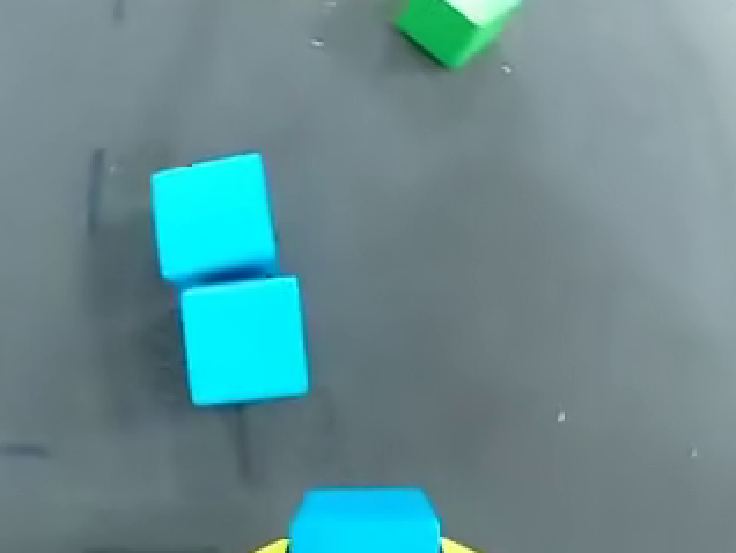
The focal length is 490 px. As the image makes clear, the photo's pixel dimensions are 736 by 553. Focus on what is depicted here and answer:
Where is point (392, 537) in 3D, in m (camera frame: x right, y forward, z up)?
(0.005, 0.087, -0.051)

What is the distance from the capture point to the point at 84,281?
14.1cm

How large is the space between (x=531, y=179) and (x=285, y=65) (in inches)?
3.85

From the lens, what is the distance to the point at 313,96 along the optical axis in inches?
6.47

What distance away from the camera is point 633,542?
0.156 m

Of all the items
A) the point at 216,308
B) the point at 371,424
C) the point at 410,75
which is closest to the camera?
the point at 216,308

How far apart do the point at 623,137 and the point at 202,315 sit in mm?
180

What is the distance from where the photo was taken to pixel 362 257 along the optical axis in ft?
0.514

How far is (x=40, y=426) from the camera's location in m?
0.130

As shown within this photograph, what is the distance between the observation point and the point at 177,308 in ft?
0.476

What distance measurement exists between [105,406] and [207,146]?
9.1cm

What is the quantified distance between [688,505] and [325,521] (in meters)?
0.176

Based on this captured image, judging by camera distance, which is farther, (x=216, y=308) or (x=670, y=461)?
(x=670, y=461)

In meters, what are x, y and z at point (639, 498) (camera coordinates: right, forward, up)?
(0.111, 0.160, -0.085)

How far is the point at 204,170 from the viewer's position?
124mm

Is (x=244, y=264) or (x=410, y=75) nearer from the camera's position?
(x=244, y=264)

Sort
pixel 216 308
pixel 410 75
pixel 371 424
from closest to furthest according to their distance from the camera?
pixel 216 308, pixel 371 424, pixel 410 75

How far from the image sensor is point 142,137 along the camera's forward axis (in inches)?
6.00

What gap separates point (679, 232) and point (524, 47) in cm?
10.3

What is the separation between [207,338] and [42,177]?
9.7cm

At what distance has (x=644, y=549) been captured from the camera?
0.156 meters

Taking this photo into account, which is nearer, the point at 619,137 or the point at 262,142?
the point at 262,142

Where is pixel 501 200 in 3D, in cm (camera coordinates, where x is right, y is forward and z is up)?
(4.7, 16.9, 2.8)
